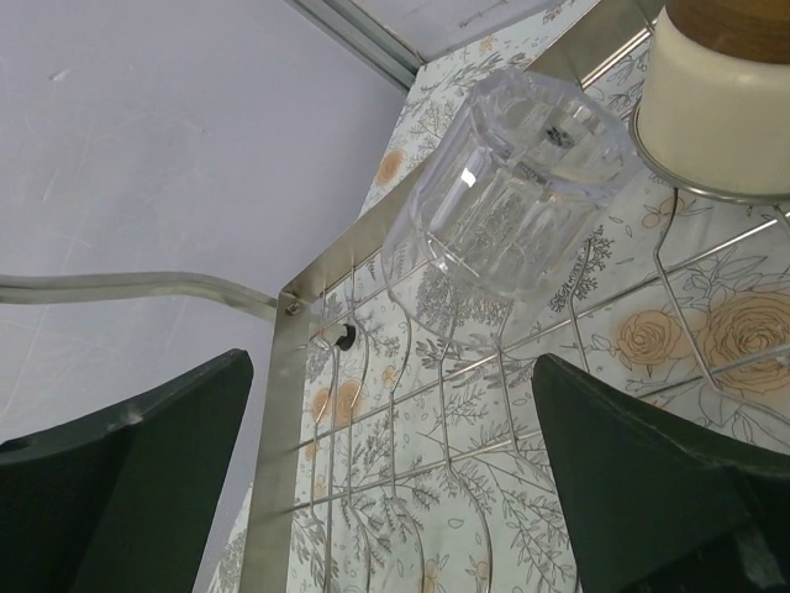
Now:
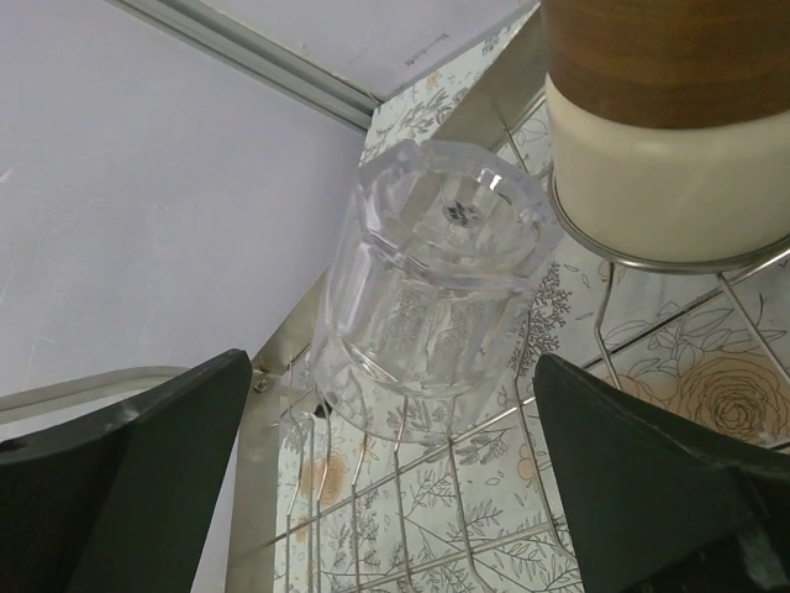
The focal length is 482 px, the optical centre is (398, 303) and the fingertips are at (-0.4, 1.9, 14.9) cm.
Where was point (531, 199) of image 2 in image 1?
[617, 132]
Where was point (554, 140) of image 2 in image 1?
[654, 79]
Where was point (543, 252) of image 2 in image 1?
[626, 176]
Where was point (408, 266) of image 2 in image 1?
[518, 169]
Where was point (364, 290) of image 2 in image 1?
[467, 189]
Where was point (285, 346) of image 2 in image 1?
[318, 277]
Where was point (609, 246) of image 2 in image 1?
[683, 176]
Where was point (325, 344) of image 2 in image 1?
[398, 247]
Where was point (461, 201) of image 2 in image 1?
[555, 127]
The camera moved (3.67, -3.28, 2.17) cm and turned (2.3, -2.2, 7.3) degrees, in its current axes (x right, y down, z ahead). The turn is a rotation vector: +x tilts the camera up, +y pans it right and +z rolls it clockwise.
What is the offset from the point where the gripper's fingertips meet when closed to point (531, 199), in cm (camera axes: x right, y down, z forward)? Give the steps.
In image 1: (617, 132)
Lens distortion: small
With the camera's turn undone = (617, 132) rotated by (-2.3, 2.2, -7.3) degrees = (614, 123)
Parallax in x = 614 - 531 = 83 px
Pixels from centre = 614 - 398 = 216 px
Depth = (focal length * move right - pixels from centre * move ahead) / parallax = (482 * 3.67 - 216 * 2.17) / 83 = (1768.94 - 468.72) / 83 = 1300.22 / 83 = 15.7 cm
Right of the camera = (x - centre x) * depth / focal length = (531 - 398) * 15.7 / 482 = 4.3 cm
Down from the camera = (y - centre y) * depth / focal length = (199 - 303) * 15.7 / 482 = -3.4 cm
Offset = (right, down, depth) - fingertips = (4.3, -3.4, 15.7) - (-0.4, 1.9, 14.9) = (4.7, -5.3, 0.8) cm
Between the fingers? no
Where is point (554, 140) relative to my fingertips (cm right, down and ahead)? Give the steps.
In image 1: (654, 79)
Lens distortion: small
With the camera's turn undone = (654, 79) rotated by (-2.3, 2.2, -7.3) degrees = (643, 66)
Parallax in x = 643 - 554 = 89 px
Pixels from centre = 643 - 398 = 245 px
Depth = (focal length * move right - pixels from centre * move ahead) / parallax = (482 * 3.67 - 245 * 2.17) / 89 = (1768.94 - 531.65) / 89 = 1237.29 / 89 = 13.9 cm
Right of the camera = (x - centre x) * depth / focal length = (554 - 398) * 13.9 / 482 = 4.5 cm
Down from the camera = (y - centre y) * depth / focal length = (140 - 303) * 13.9 / 482 = -4.7 cm
Offset = (right, down, depth) - fingertips = (4.5, -4.7, 13.9) - (-0.4, 1.9, 14.9) = (4.9, -6.6, -1.0) cm
Between the fingers? no
